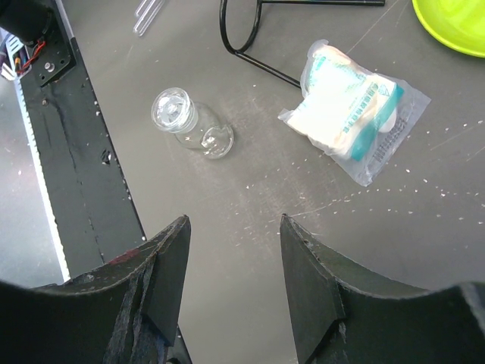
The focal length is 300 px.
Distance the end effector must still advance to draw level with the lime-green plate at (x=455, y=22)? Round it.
19 centimeters

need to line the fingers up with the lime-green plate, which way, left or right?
right

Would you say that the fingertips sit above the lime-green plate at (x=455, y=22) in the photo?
no

